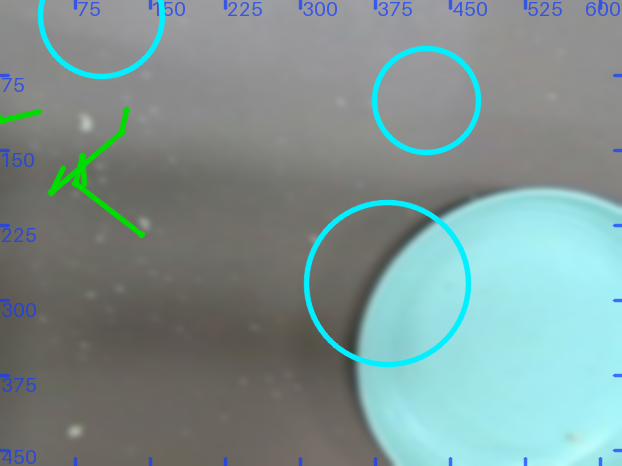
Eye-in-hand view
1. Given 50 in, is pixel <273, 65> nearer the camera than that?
yes
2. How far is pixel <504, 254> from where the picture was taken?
about 21.1 in
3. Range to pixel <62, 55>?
about 19.7 in
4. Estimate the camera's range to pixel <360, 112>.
about 20.4 in
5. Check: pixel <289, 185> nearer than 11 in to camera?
no
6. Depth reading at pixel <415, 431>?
about 21.8 in
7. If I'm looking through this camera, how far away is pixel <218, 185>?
about 20.6 in
